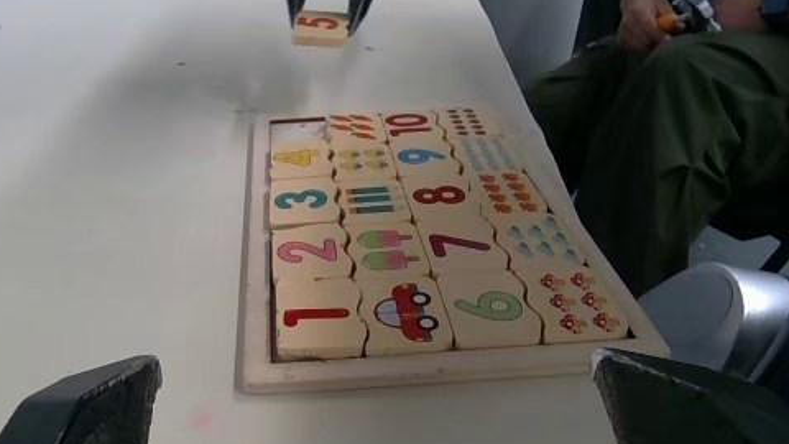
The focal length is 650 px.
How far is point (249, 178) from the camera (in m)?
0.297
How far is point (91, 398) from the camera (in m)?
0.076
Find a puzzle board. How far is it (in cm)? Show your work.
Location: (418, 257)
Edge pixels: (248, 257), (589, 236)
Size in pixels = sqrt((589 - 248)**2 + (257 - 236)**2) = 342 px
Real size ~ 12.9 cm
Depth = focal length * real size / size in pixels = 650 * 12.9 / 342 = 24.5 cm
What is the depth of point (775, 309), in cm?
36.2
